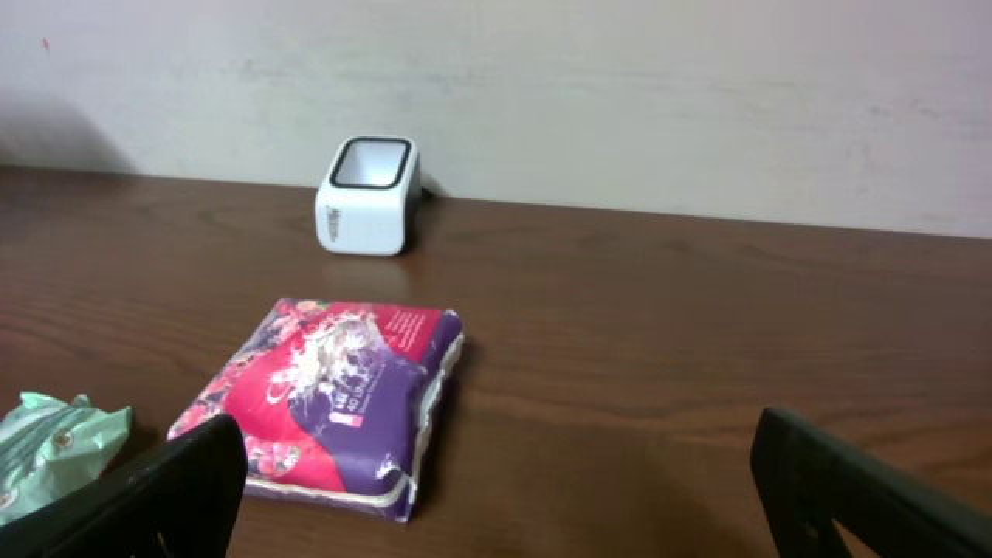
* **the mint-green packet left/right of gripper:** Left
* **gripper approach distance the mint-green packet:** 0.126 meters
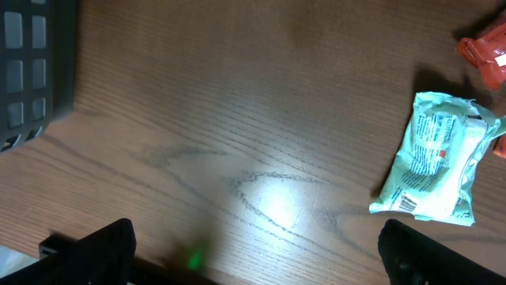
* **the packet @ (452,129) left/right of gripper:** Right
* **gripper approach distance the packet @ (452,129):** 0.110 meters
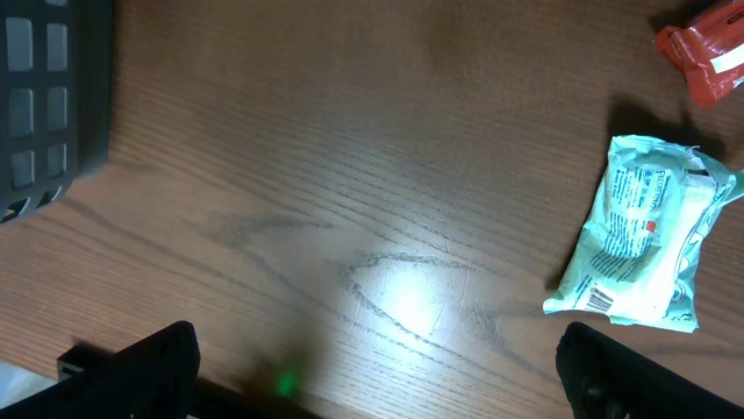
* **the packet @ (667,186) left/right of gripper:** Right
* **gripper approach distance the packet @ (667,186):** 0.109 meters
